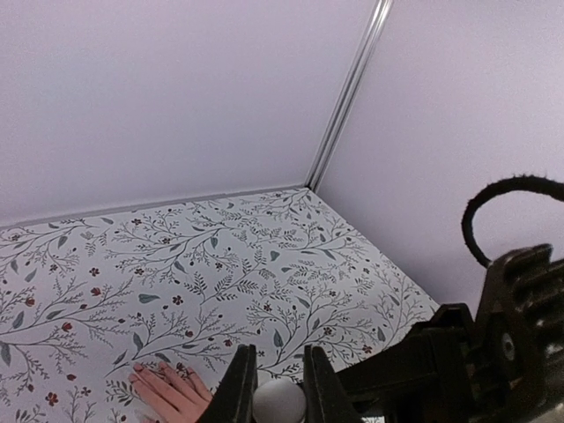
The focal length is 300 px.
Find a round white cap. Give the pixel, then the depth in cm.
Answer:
[279, 403], 6.8 cm

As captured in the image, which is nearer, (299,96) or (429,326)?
(429,326)

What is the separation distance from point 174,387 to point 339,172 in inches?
27.47

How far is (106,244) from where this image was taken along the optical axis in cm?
45.4

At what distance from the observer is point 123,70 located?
41.8 centimetres

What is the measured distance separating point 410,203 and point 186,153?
0.531 meters

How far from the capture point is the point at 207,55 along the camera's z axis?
0.494m

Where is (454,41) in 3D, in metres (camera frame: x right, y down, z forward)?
(0.399, -0.377, 0.534)

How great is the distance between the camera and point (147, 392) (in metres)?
0.273

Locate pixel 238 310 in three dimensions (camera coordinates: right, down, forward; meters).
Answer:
(-0.063, 0.159, 0.442)

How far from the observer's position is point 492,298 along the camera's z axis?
57 millimetres

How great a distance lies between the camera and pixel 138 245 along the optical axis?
0.481 m

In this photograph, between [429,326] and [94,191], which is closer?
[429,326]

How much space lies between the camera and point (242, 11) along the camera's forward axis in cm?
47.6

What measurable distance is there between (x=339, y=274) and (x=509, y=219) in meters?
0.388

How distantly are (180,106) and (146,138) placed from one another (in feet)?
0.289

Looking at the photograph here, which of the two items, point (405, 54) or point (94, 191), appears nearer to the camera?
point (94, 191)

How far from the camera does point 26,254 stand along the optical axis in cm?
36.7
